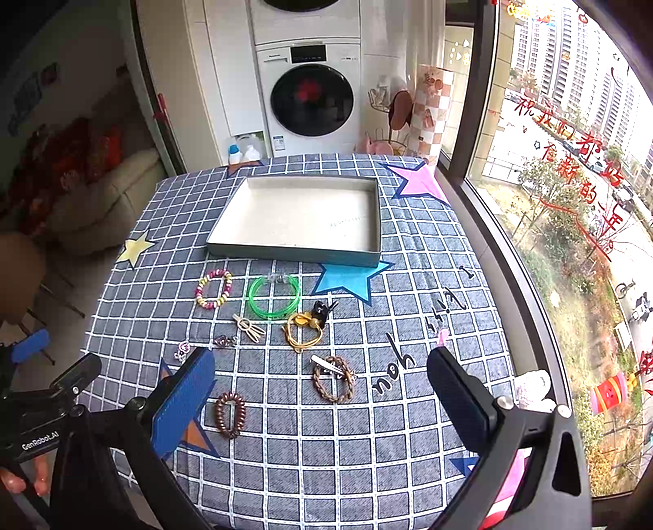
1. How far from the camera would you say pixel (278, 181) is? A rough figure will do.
52 centimetres.
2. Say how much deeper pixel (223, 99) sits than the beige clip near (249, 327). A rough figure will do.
85 centimetres.
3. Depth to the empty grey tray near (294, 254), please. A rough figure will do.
39 centimetres.
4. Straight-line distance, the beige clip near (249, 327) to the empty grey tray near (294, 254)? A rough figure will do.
13 centimetres.
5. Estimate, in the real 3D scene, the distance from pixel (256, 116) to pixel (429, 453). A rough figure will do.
174 centimetres.
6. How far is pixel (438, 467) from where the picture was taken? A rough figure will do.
22 centimetres.
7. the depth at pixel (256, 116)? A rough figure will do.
132 centimetres.
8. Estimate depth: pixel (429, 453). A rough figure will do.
23 centimetres.
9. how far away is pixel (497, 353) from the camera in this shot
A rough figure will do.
29 centimetres.
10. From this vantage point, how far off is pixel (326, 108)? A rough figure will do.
125 centimetres.
